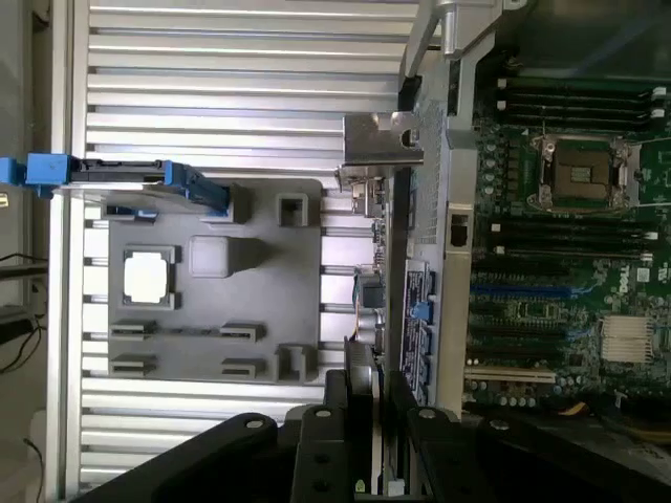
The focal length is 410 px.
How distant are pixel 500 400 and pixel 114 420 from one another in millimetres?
398

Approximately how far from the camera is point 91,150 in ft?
1.412

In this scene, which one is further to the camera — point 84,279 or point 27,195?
point 27,195

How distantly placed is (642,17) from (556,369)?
30.2 centimetres

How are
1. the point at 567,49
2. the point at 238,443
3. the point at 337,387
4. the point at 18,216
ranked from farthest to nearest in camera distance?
the point at 18,216 > the point at 567,49 > the point at 337,387 > the point at 238,443

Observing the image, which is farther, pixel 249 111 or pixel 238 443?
pixel 249 111

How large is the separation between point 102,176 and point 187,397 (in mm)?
257

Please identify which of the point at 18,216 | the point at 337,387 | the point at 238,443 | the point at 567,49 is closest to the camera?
the point at 238,443

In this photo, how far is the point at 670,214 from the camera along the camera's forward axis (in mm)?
395

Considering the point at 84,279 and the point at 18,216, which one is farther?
the point at 18,216

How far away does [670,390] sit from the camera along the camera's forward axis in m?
0.400

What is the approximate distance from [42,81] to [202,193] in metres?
1.417

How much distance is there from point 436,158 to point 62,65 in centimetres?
40.4

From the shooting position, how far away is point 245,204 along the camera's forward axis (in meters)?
0.411

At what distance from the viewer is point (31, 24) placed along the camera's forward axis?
131.8cm

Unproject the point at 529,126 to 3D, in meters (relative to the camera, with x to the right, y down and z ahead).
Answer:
(0.188, -0.126, 0.395)

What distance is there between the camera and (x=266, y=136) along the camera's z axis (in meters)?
0.424

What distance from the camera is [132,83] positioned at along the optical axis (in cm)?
42.7

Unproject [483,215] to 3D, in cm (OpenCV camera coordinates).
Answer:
(14.5, -4.0, 39.9)

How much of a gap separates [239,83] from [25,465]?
151.1 cm

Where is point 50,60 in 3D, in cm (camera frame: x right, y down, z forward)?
(-92.2, -63.8, 132.5)

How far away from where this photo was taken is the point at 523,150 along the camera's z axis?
1.301ft

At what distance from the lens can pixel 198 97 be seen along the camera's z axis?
425 millimetres
